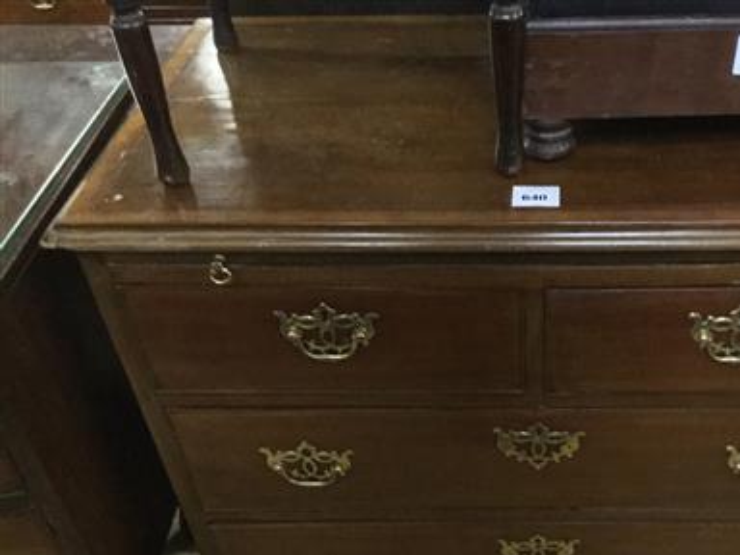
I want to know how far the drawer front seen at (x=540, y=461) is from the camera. Roughly 1.40 metres
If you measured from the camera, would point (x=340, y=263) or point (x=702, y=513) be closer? Point (x=340, y=263)
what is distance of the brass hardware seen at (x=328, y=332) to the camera Roughly 1.30 metres
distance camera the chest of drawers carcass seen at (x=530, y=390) Roughly 1.34 metres
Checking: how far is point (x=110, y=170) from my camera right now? Roughly 1.30 metres
